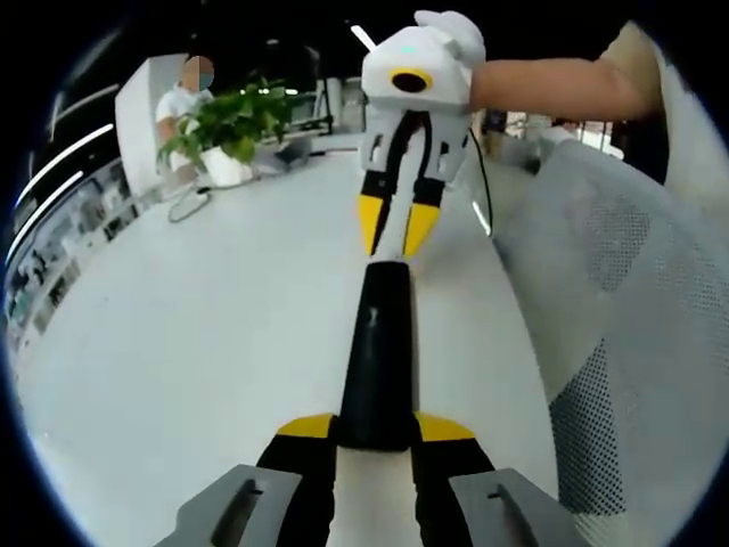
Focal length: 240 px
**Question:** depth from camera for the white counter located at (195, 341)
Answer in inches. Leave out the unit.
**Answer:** 6.5

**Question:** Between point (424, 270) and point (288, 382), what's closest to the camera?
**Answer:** point (288, 382)

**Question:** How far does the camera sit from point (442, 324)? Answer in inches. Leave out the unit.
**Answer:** 6.8

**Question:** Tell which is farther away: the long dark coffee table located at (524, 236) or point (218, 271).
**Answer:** Long dark coffee table not visible

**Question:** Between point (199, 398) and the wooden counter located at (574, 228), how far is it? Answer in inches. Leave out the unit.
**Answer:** Not visible

